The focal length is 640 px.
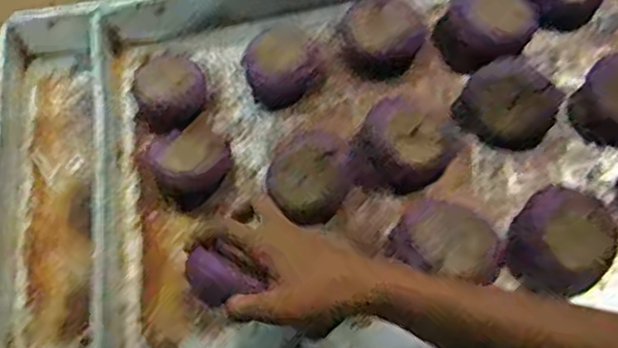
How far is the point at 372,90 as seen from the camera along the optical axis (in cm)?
66.9

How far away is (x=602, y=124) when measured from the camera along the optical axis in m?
0.628

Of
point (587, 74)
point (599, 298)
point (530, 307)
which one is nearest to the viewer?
point (530, 307)

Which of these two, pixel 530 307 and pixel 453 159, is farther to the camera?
pixel 453 159

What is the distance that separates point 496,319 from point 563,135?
0.850ft

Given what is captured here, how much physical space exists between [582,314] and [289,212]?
25.7cm

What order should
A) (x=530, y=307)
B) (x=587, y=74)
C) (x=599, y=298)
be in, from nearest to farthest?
1. (x=530, y=307)
2. (x=599, y=298)
3. (x=587, y=74)

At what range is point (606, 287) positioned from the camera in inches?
22.77

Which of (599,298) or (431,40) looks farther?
(431,40)

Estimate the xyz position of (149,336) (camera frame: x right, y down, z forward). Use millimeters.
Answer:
(-144, 145, 568)

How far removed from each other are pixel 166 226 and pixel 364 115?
22.7 centimetres

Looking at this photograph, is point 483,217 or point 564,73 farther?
point 564,73

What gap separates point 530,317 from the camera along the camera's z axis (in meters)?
0.447

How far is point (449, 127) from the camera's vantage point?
0.643 meters

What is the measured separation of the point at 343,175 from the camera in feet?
2.024

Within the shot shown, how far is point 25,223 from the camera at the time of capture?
619mm

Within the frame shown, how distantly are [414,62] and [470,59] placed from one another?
5.6cm

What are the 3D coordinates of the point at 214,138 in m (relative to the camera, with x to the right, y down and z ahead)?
(-0.099, -0.037, 0.650)

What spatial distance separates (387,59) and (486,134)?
0.126m

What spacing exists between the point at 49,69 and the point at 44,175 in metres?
0.125

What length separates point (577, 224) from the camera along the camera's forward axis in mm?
561

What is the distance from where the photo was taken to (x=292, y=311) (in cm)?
44.9

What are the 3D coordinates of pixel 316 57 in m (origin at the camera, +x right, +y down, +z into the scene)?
(0.005, -0.125, 0.683)
